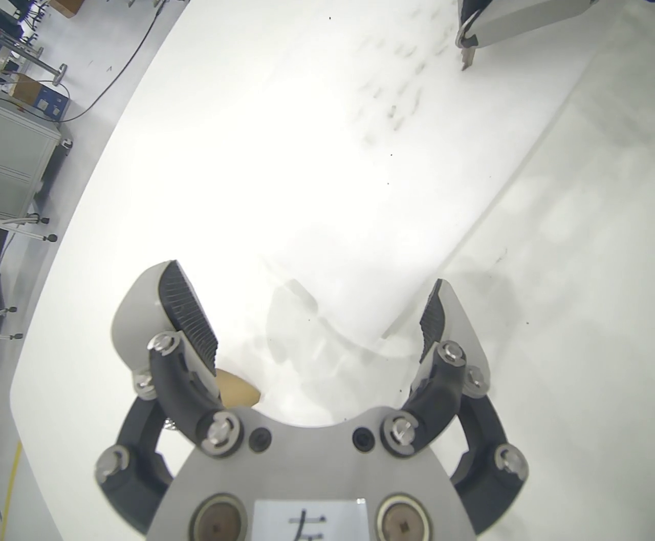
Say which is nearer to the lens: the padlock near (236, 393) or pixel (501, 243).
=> Pixel (501, 243).
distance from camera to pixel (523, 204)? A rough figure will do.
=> 126 mm.
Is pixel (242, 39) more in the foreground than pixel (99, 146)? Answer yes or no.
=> Yes.
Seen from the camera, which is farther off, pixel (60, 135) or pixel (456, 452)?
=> Pixel (60, 135).
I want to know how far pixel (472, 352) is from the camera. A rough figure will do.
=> 84 mm.
